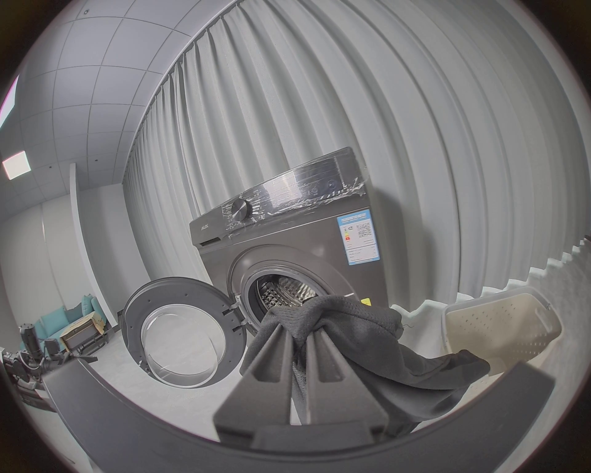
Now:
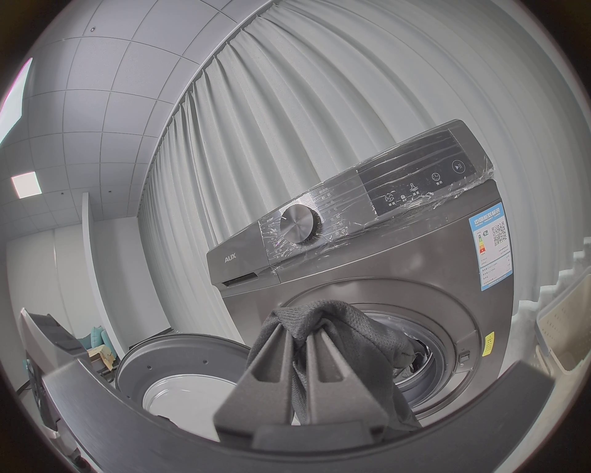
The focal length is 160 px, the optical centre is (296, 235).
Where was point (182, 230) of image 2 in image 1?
[168, 198]
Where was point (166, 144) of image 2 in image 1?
[153, 114]
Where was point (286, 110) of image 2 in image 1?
[266, 95]
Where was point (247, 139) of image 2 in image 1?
[229, 120]
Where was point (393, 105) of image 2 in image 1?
[358, 103]
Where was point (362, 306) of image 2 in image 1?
[273, 261]
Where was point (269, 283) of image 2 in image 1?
[227, 244]
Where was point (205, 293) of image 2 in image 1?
[188, 256]
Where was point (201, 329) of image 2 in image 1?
hidden
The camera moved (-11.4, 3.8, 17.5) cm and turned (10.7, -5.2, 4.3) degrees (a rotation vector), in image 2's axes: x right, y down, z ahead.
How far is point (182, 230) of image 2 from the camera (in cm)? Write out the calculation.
Match in image 1: (168, 198)
Lens distortion: too large to triangulate
Estimated depth ≈ 149.2 cm
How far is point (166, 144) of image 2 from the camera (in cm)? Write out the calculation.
Match in image 1: (153, 114)
Lens distortion: too large to triangulate
Estimated depth ≈ 166.6 cm
